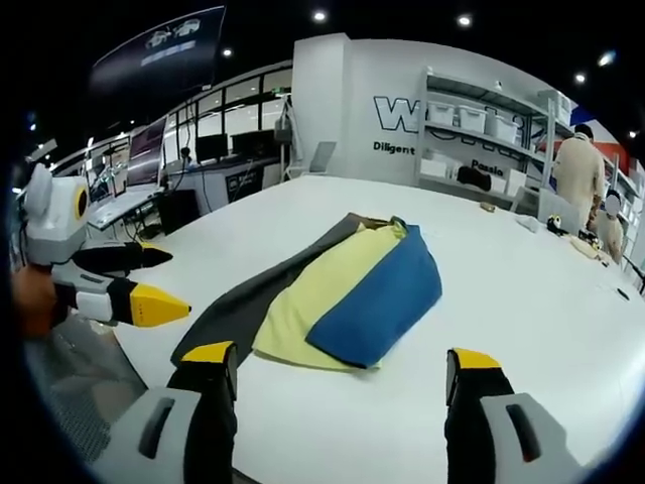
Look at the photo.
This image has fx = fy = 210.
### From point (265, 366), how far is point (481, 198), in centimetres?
269.5 cm

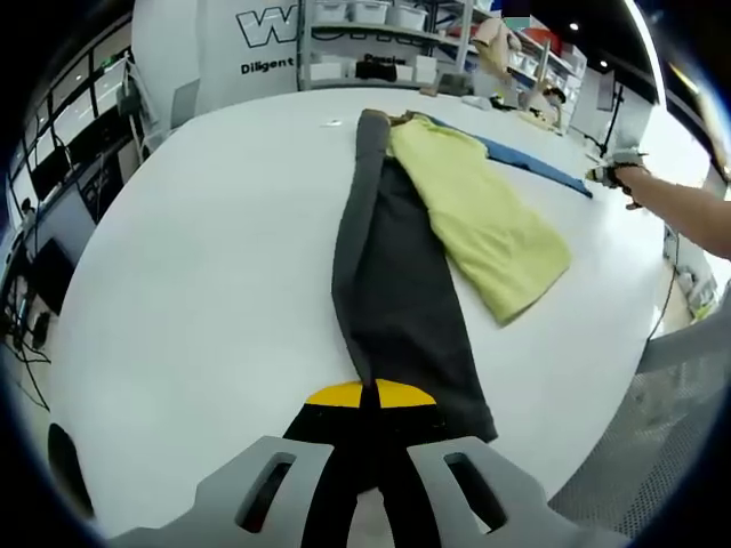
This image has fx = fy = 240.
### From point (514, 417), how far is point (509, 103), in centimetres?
175.0 cm

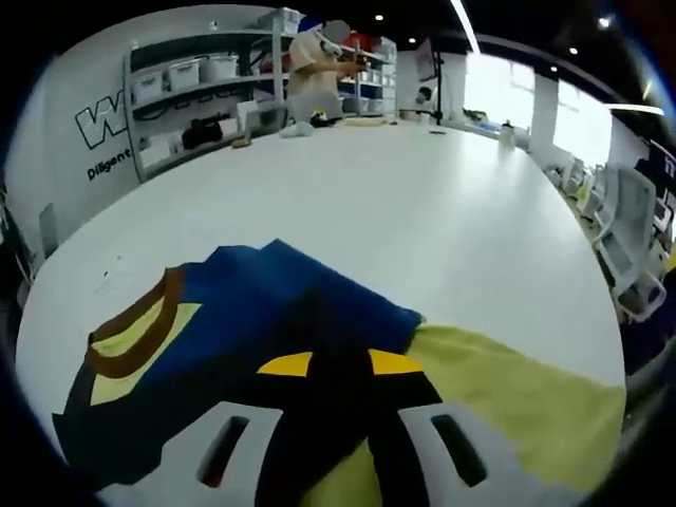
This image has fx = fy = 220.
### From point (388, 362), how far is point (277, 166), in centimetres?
45.2 cm

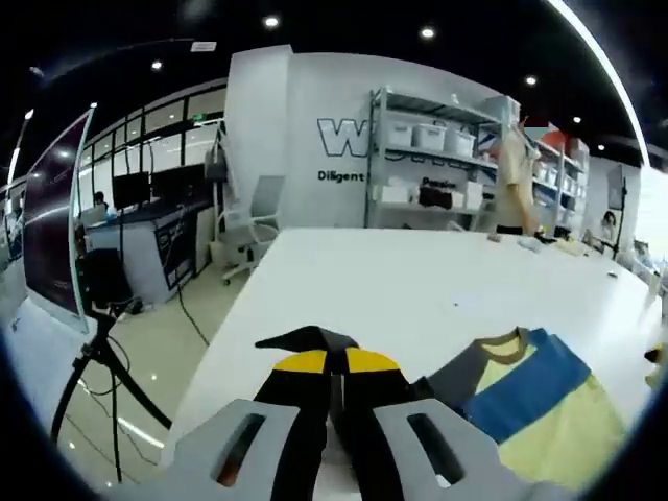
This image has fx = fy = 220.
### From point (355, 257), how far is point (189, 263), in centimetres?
187.7 cm

